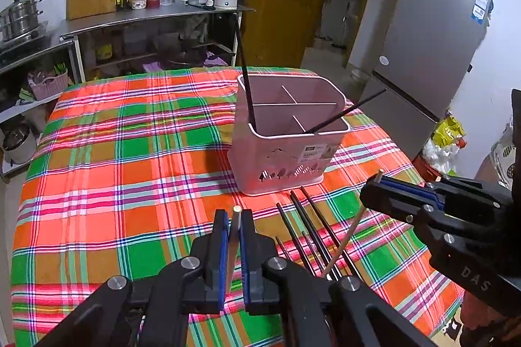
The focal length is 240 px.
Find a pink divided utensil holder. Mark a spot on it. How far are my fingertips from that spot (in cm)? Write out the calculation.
Where the fingertips would meet: at (234, 216), depth ≈ 13.1 cm
Pink divided utensil holder: at (277, 157), depth ≈ 30.1 cm
Ahead = object depth - fingertip depth = 30.1 - 13.1 = 17.0 cm
Right of the fingertips ≈ 5.4 cm
Down from the fingertips ≈ -3.2 cm
Distance = √(ahead² + right² + down²) = √(17.0² + 5.4² + (-3.2)²) = 18.1 cm
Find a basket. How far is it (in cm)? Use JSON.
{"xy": [52, 86], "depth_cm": 90.6}
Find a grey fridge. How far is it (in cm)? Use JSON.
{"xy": [416, 106], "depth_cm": 97.8}
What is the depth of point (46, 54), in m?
0.84
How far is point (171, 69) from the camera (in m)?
1.41
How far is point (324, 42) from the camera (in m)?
3.33
